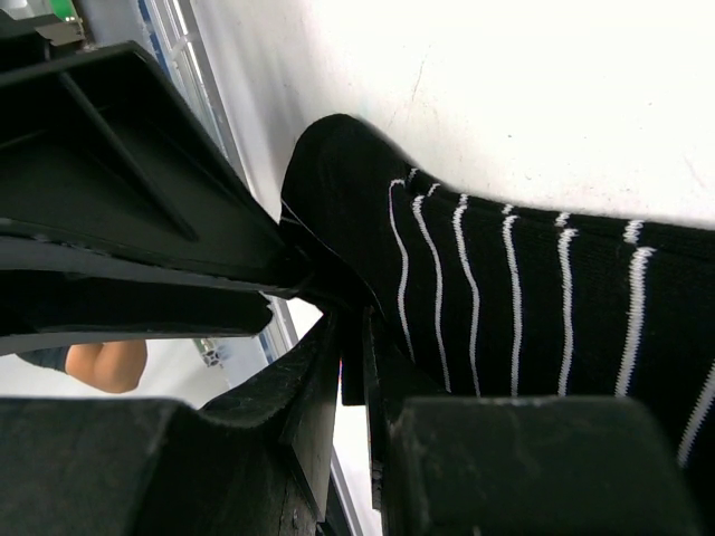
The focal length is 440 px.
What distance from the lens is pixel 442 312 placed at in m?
0.109

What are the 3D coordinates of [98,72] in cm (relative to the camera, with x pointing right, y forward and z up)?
(-6.6, 10.8, 4.8)

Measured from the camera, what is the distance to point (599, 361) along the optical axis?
75 mm

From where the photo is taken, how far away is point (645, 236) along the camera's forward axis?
0.063 meters

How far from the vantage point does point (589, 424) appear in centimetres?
3.2

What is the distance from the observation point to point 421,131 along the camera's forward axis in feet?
0.327

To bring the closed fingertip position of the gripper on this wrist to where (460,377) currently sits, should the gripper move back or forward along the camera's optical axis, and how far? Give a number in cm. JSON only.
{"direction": "back", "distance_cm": 3.9}

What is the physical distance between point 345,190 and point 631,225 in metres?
0.078

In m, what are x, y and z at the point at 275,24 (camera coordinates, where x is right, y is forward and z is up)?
(-0.029, 0.139, 0.077)

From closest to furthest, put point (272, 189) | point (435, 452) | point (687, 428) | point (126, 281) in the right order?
point (435, 452) < point (687, 428) < point (126, 281) < point (272, 189)

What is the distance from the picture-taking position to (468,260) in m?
0.095

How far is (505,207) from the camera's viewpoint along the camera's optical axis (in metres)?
0.085

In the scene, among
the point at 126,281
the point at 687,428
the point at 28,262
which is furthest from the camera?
the point at 126,281

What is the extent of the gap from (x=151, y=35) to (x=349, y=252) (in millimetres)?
230

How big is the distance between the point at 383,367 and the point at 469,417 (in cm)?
6.3

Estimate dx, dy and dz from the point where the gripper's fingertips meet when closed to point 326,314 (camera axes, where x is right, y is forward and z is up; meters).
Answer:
(-0.008, -0.006, 0.003)

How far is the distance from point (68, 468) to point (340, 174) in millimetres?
104

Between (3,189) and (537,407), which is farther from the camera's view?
(3,189)

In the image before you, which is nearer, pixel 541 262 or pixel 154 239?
pixel 541 262

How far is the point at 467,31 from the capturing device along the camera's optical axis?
0.258 ft

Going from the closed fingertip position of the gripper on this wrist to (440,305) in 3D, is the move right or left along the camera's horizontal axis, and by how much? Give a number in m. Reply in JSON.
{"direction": "right", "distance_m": 0.024}

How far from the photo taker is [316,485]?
0.096 metres

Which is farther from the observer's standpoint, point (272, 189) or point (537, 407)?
point (272, 189)

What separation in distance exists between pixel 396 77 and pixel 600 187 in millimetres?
53

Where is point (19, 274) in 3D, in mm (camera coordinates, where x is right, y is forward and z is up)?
(-103, 128, -2)

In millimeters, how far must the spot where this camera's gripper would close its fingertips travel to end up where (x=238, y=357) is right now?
449
